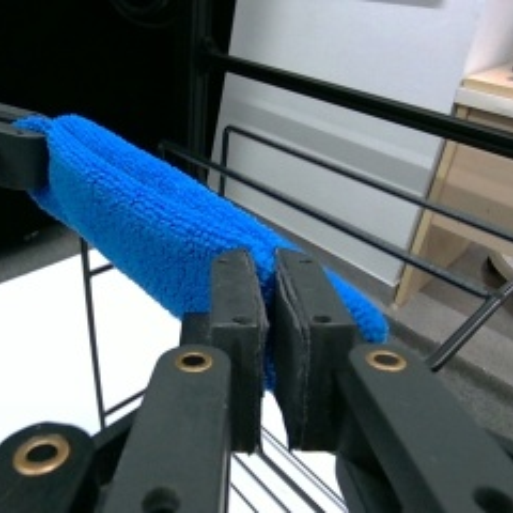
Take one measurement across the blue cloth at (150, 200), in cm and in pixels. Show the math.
Physical size ≈ 3.9 cm
Opposite edges: (111, 260), (172, 168)
Size in the image = √((172 − 111)² + (260 − 168)²) = 110 px
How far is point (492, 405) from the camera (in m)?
1.236
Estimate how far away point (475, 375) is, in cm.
132.3
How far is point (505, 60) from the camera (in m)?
1.322
